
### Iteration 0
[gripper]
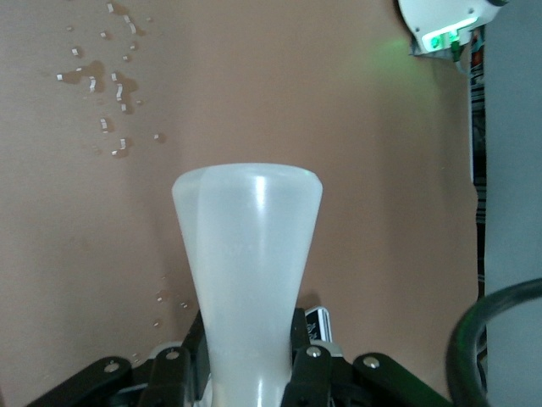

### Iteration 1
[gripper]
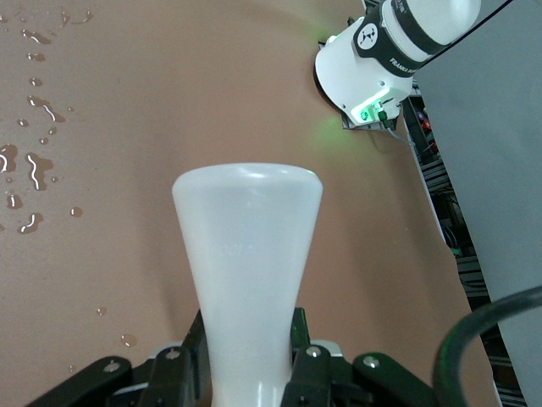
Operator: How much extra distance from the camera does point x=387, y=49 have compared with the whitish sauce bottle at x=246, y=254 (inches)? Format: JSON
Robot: {"value_in": 14.8}
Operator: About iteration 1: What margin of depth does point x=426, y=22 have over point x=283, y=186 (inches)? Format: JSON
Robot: {"value_in": 12.9}
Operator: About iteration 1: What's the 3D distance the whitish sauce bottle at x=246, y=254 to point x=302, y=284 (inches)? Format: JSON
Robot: {"value_in": 14.1}
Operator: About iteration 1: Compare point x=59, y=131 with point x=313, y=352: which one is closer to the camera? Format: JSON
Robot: {"value": "point x=313, y=352"}
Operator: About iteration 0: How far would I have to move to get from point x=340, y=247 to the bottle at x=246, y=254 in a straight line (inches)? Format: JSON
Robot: {"value_in": 15.6}
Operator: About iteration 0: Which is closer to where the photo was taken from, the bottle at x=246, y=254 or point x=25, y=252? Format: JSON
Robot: {"value": "bottle at x=246, y=254"}
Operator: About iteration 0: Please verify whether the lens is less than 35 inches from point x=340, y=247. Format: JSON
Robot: {"value": true}
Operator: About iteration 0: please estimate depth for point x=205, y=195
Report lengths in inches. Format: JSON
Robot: {"value_in": 4.6}
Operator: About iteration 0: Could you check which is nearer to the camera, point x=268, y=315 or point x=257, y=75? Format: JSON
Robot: {"value": "point x=268, y=315"}
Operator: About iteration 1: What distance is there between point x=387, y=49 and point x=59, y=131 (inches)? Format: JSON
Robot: {"value_in": 17.8}
